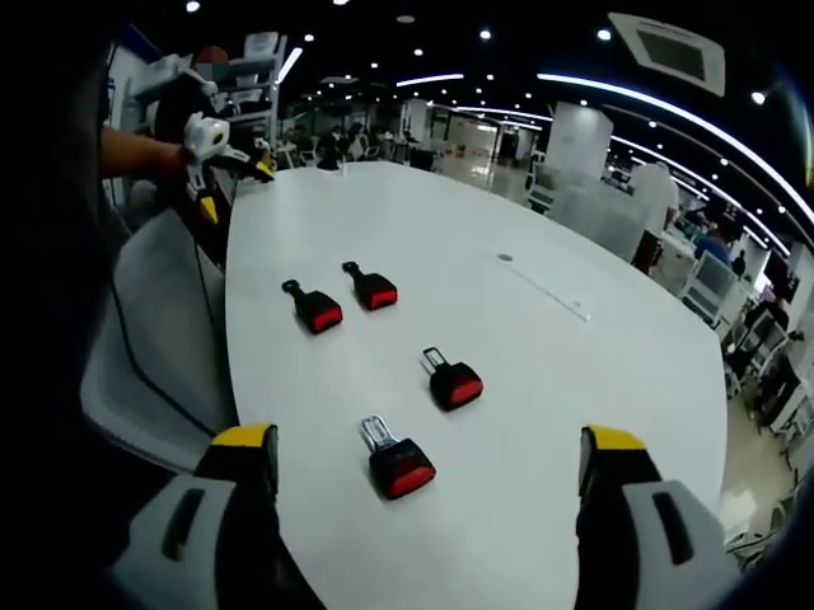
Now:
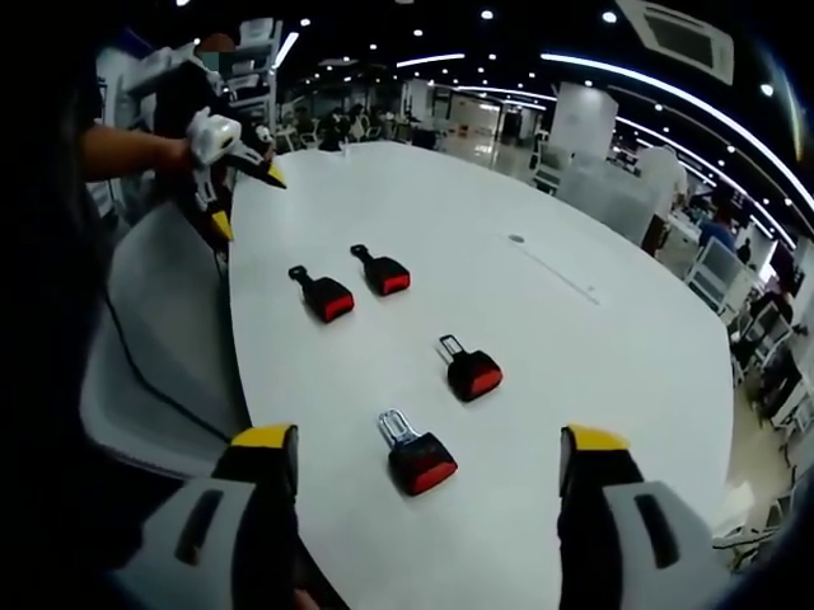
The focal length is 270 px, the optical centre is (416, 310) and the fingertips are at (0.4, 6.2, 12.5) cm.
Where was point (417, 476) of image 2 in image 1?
[396, 480]
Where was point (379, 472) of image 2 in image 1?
[359, 474]
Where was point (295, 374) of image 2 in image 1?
[284, 380]
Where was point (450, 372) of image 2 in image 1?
[432, 383]
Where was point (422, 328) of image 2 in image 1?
[407, 341]
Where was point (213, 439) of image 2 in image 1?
[202, 435]
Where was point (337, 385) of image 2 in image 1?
[323, 392]
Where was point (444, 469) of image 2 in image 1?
[422, 474]
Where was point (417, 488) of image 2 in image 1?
[396, 492]
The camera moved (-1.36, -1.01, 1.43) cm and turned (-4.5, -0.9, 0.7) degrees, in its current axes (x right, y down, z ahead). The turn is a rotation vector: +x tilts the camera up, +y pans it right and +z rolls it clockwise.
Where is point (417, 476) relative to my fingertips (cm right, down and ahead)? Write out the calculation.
In image 1: (396, 480)
Lens distortion: large, but it has little effect on this depth
Corrected for the turn = (396, 480) rotated by (4.5, 0.9, -0.7) degrees = (403, 452)
Parallax in y = 452 - 476 = -24 px
Pixels from centre = 452 - 310 = 142 px
Depth = (focal length * move down - pixels from centre * move ahead) / parallax = (270 * (-1.01) - 142 * 1.43) / (-24) = (-272.7 - 203.06) / (-24) = -475.76 / (-24) = 19.8 cm
Right of the camera ~ 0.1 cm
Down from the camera ~ 14.2 cm
From the fingertips = (right, down, depth) - fingertips = (0.1, 14.2, 19.8) - (0.4, 6.2, 12.5) = (-0.3, 8.0, 7.3) cm
Between the fingers? no
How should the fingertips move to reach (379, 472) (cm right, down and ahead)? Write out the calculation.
In image 1: (359, 474)
Lens distortion: too large to triangulate
Estimated depth ~ 21.5 cm
Right of the camera ~ -3.4 cm
Down from the camera ~ 15.0 cm
From the fingertips = (right, down, depth) - fingertips = (-3.4, 15.0, 21.5) - (0.4, 6.2, 12.5) = (-3.8, 8.8, 9.0) cm
Between the fingers? no
